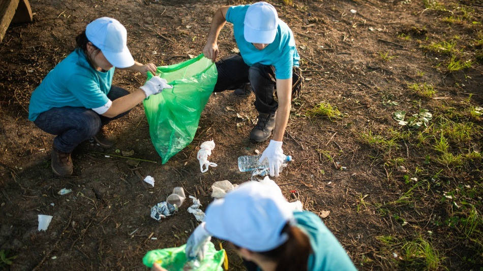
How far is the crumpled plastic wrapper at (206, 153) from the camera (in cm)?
278.4
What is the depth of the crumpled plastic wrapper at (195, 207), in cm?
247.6
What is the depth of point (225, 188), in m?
2.583
